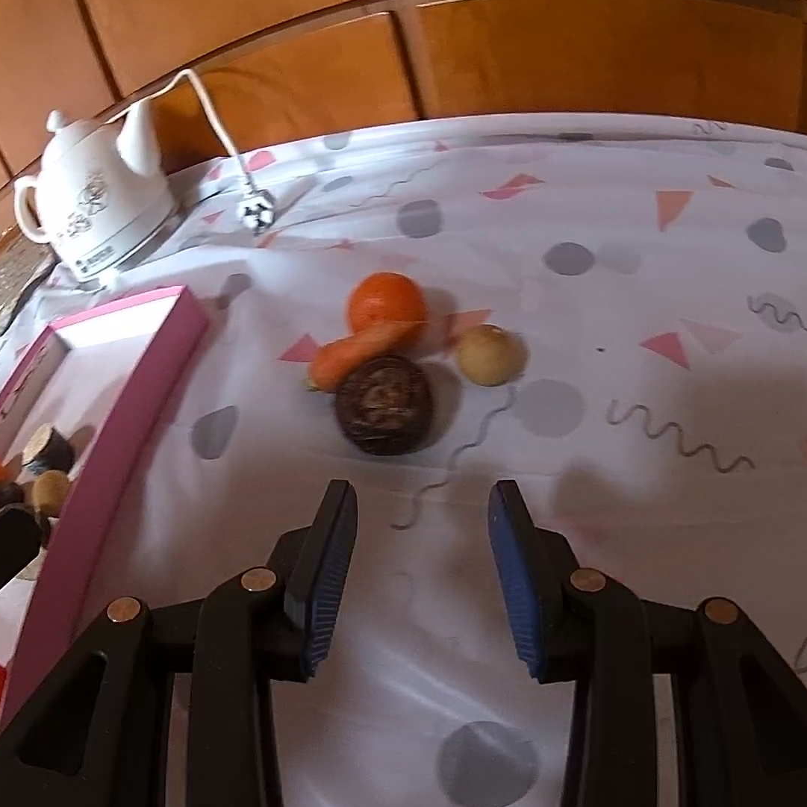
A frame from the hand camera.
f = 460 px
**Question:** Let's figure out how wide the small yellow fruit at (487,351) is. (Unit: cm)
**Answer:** 2.9 cm

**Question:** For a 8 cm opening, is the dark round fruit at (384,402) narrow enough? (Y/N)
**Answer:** Y

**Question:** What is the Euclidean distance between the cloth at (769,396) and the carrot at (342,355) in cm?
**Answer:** 19.6 cm

